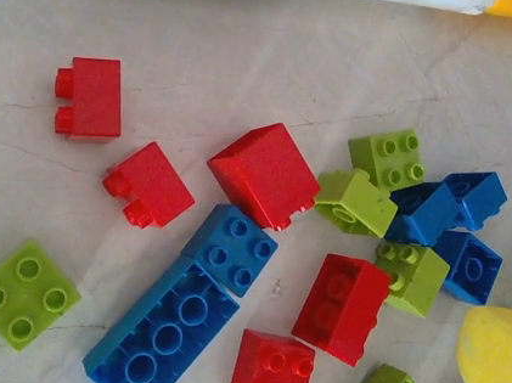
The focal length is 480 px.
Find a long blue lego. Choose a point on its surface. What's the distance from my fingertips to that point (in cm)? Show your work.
Where the fingertips would meet: at (218, 334), depth ~ 9.3 cm
Long blue lego: at (157, 339), depth ~ 20.5 cm
Forward = object depth - fingertip depth = 20.5 - 9.3 = 11.2 cm
Right of the fingertips ~ -2.5 cm
Down from the fingertips ~ 4.5 cm
Straight-line distance = sqrt(forward**2 + right**2 + down**2) = sqrt(11.2**2 + (-2.5)**2 + 4.5**2) = 12.3 cm
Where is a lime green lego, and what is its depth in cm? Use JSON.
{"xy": [24, 294], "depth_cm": 18.5}
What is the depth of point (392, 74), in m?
0.288
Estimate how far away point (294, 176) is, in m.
0.222
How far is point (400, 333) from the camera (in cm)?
27.6
